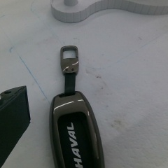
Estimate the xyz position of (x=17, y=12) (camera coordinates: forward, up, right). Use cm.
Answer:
(23.0, 10.9, -10.1)

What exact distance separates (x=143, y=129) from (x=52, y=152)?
3.33 inches

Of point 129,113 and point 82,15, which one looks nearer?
point 129,113

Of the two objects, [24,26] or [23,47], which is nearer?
[23,47]

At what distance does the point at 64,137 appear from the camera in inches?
4.80

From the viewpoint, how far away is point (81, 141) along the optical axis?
12.1cm

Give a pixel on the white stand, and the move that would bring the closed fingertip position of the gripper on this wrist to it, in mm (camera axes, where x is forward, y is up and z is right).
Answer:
(120,7), offset (120, 124, 44)

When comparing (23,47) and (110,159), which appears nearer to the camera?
(110,159)

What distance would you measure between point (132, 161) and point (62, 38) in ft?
0.53

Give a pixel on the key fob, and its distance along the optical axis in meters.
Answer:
(75,140), 0.121 meters

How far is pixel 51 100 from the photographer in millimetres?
155

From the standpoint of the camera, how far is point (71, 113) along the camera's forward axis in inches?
5.16

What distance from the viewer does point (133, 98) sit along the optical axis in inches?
6.16

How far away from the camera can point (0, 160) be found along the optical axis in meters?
0.07

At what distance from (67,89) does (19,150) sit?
6.8 cm

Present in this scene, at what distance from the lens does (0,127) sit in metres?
0.07

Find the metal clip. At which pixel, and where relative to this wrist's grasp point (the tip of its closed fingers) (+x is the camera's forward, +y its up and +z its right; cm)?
(69, 59), offset (6.1, 3.5, -2.9)

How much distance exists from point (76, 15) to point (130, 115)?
0.15m

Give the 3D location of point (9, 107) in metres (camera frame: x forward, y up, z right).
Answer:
(0.073, -0.011, -0.036)

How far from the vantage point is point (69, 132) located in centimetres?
12.4
